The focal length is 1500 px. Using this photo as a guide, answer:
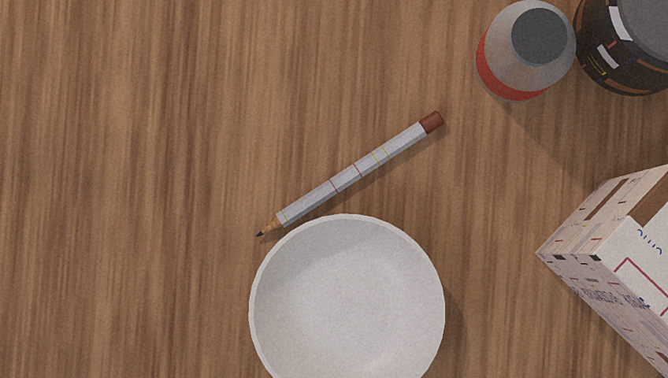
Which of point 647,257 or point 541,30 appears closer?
point 647,257

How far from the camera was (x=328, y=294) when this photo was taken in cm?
89.6

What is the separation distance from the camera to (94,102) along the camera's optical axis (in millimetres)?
905

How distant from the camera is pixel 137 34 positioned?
906mm

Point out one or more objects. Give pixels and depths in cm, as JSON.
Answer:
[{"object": "bottle", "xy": [525, 51], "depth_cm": 79.5}]

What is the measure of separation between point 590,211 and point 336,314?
16.6cm

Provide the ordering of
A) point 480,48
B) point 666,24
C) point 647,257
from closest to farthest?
point 647,257 < point 666,24 < point 480,48

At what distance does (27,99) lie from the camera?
2.968 feet

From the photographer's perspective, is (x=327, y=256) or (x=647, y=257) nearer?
(x=647, y=257)

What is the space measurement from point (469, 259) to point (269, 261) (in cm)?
12.2

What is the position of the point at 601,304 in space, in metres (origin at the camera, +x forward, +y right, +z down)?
(0.842, 0.150, 0.065)

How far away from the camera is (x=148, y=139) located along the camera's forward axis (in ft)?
2.96

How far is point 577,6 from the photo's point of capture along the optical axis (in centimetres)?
89.8

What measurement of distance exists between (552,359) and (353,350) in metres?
0.12

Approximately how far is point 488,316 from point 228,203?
0.17 meters

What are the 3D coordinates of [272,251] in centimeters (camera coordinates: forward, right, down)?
(87.5, -3.6, 3.7)

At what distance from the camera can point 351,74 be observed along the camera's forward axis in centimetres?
90.5

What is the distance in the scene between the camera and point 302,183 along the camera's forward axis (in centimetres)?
90.2
